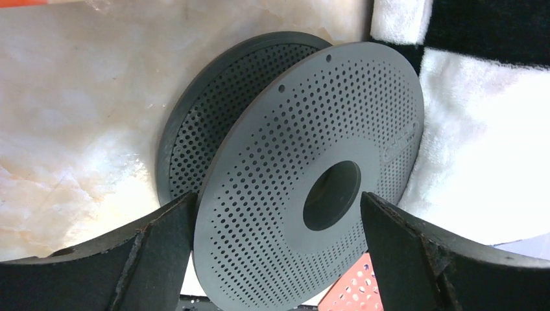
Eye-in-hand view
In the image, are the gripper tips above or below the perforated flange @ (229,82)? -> below
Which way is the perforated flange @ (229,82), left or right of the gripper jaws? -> left
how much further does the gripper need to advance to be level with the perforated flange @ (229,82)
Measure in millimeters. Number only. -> 66
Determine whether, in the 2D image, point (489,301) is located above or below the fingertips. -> below
